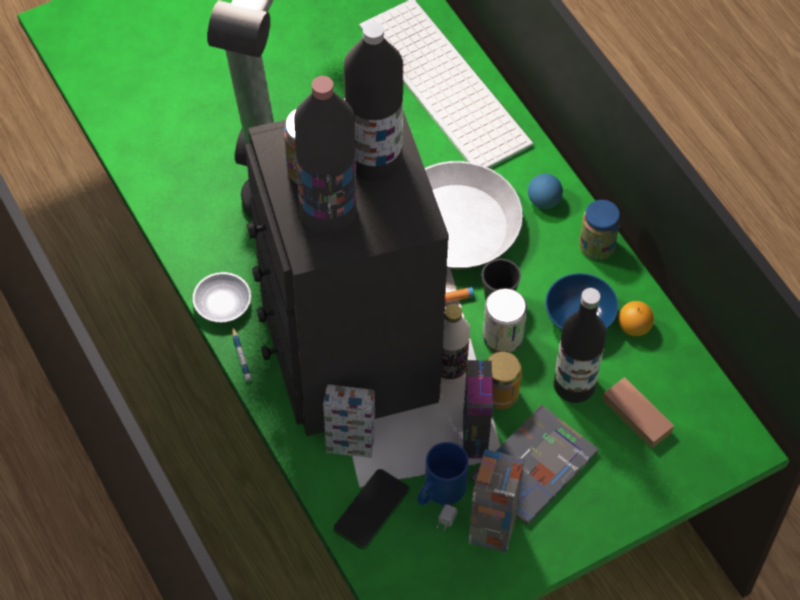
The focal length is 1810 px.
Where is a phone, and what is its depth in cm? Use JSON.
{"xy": [371, 509], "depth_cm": 310.4}
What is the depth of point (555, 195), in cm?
340.0
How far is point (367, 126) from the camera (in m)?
2.711
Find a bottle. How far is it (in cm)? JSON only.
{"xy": [325, 159], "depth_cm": 261.1}
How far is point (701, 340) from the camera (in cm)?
335.3
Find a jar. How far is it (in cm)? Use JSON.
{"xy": [505, 379], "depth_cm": 313.4}
